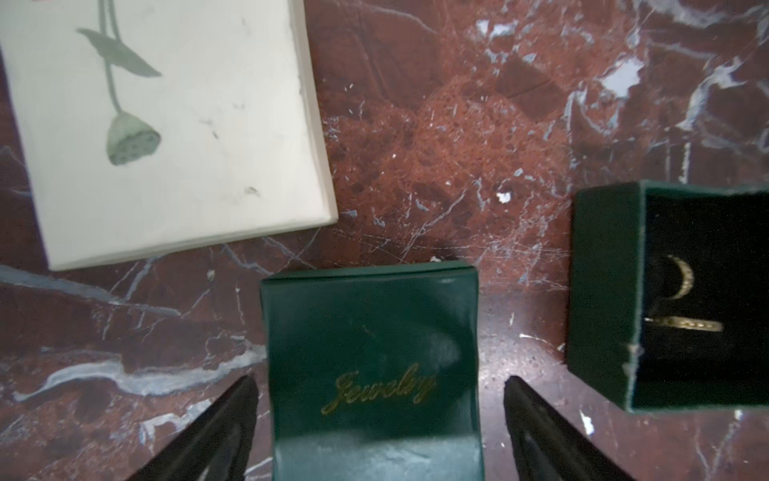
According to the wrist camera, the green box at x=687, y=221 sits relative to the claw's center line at 4 centimetres up.
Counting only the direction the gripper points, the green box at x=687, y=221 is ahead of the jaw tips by 4 centimetres.
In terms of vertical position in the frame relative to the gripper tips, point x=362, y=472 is further down.
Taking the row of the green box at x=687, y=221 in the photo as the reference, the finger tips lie below it.
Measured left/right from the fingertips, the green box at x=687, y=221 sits 13 centimetres to the right.
